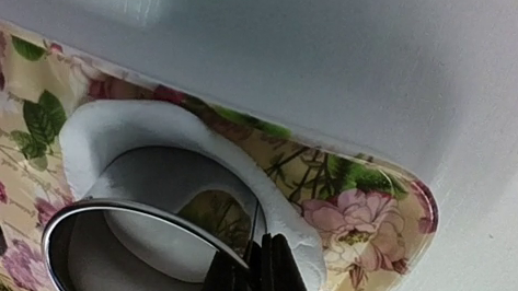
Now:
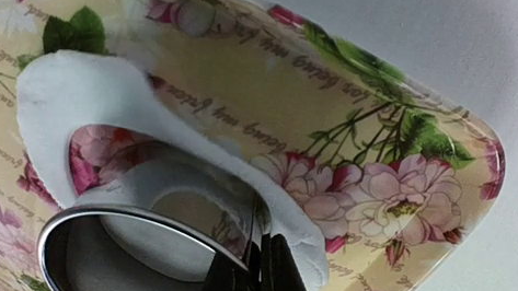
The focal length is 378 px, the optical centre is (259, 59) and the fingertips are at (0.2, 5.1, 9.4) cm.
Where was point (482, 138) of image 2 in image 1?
[402, 178]
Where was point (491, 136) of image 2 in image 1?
[408, 177]
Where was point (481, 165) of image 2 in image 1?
[414, 200]
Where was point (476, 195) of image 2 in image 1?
[416, 228]
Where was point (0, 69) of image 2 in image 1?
[2, 142]
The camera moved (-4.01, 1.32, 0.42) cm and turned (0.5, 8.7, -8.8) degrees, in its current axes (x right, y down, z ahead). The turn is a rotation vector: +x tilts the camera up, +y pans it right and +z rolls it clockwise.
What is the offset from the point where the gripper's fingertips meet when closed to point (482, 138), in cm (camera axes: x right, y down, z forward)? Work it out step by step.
In image 1: (402, 178)
Lens distortion: too large to triangulate
Depth ≈ 8.2 cm
Right of the camera ≈ 5.6 cm
Down from the camera ≈ 2.0 cm
Offset = (right, down, depth) - fingertips = (5.6, 2.0, 8.2) - (0.2, 5.1, 9.4) = (5.4, -3.1, -1.2) cm
If I closed now, would that point be between the fingertips? no
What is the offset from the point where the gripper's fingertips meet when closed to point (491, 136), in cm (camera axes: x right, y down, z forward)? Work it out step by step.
In image 1: (408, 177)
Lens distortion: too large to triangulate
Depth ≈ 8.1 cm
Right of the camera ≈ 5.8 cm
Down from the camera ≈ 1.9 cm
Offset = (right, down, depth) - fingertips = (5.8, 1.9, 8.1) - (0.2, 5.1, 9.4) = (5.6, -3.2, -1.3) cm
If I closed now, would that point be between the fingertips? no
